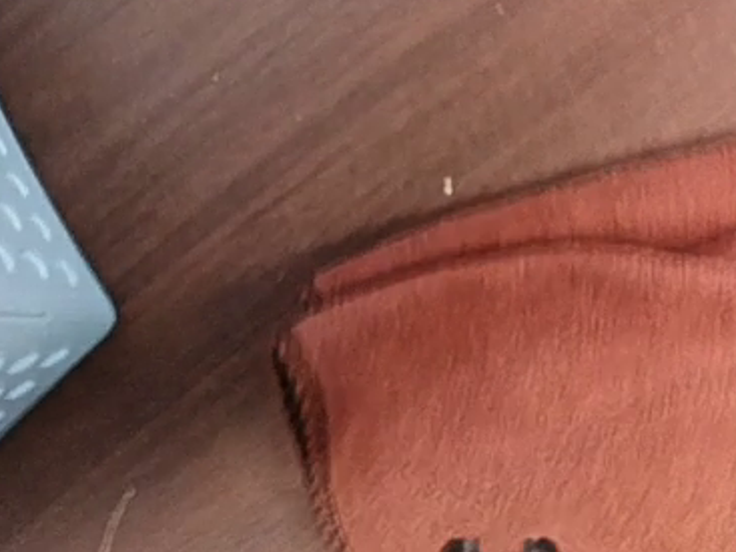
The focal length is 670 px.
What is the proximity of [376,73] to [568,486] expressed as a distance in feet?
0.409

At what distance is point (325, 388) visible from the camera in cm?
17.7

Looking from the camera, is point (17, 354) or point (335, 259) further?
point (335, 259)

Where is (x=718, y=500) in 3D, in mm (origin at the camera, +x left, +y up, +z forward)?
(-95, -65, 164)

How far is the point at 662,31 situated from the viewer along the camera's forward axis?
0.569ft

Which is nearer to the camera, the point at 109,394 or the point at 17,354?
the point at 17,354

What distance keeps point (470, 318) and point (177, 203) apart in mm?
88

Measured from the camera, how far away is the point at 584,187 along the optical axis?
174 millimetres

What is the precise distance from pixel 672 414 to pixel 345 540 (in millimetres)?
96

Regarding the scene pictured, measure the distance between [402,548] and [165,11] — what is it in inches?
6.71

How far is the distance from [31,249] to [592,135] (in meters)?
0.151

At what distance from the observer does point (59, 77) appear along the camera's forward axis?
0.195 metres

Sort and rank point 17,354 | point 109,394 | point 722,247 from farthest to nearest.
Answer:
point 109,394, point 722,247, point 17,354

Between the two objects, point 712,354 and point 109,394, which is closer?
point 712,354

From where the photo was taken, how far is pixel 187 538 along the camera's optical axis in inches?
7.18

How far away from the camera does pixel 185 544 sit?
0.598ft

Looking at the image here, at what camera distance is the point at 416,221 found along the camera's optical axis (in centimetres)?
17.9

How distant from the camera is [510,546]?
16.9 centimetres

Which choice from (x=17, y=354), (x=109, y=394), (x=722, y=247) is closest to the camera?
(x=17, y=354)

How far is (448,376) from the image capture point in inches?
6.87

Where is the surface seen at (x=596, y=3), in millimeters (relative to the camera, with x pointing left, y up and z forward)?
(-65, 79, 176)

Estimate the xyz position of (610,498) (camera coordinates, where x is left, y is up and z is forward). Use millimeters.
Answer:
(-63, -61, 166)

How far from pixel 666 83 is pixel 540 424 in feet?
0.336
